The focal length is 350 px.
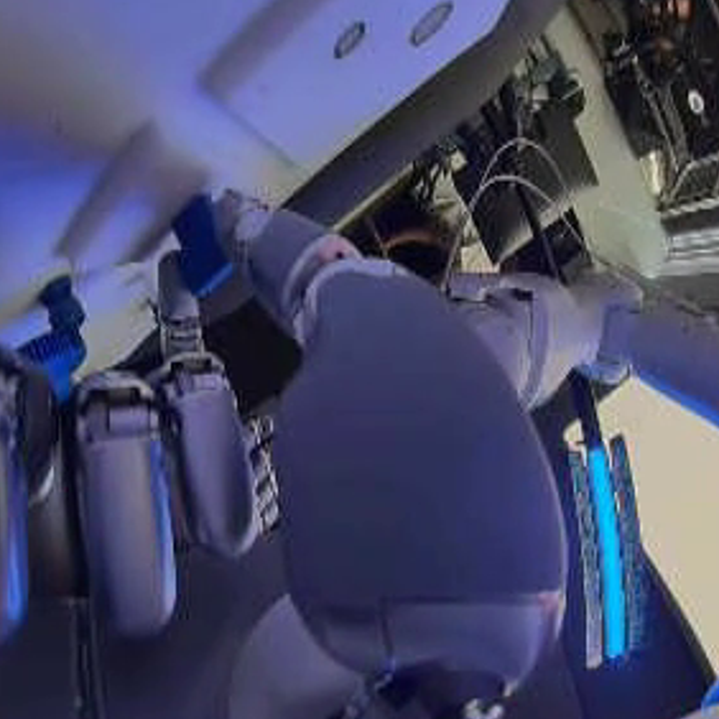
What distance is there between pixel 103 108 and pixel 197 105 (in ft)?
0.100

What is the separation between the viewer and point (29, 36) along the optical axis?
28 mm

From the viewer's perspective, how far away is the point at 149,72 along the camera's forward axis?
0.188 ft

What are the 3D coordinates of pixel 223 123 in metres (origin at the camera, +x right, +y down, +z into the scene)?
(-0.042, -0.062, 0.095)

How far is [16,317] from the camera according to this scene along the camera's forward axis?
8.4cm

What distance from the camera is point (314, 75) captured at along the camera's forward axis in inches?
3.95

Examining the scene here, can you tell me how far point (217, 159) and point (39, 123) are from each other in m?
0.073

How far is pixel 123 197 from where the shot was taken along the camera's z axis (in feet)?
0.255

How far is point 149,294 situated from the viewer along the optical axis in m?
0.184

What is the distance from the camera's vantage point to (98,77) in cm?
4.7

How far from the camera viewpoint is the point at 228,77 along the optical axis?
0.246ft

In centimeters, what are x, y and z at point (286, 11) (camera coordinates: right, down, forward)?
(-1.4, -7.2, 6.9)

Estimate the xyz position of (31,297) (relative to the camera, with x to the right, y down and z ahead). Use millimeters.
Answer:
(-116, -17, 84)

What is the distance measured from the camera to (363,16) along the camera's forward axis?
0.087 m

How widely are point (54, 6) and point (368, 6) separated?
0.086 metres

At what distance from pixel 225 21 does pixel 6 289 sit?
0.312 feet
